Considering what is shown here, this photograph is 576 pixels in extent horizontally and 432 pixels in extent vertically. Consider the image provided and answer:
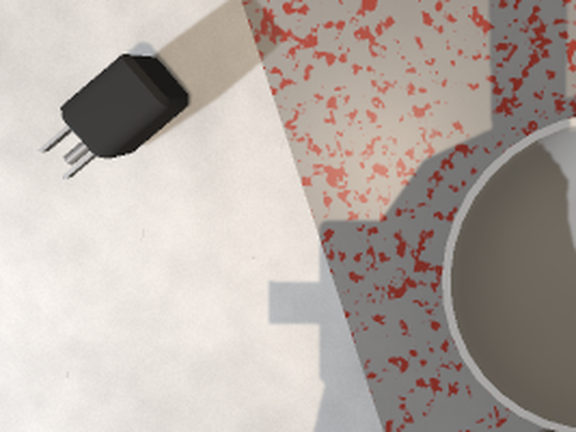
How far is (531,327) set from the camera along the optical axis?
0.303 meters

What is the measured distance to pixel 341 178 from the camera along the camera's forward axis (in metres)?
0.312

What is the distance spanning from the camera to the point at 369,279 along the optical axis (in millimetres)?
318

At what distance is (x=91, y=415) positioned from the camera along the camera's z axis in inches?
13.71

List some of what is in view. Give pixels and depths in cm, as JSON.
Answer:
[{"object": "charger", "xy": [119, 111], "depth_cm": 28.8}]

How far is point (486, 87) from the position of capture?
0.296 meters

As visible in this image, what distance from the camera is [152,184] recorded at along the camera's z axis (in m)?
0.326
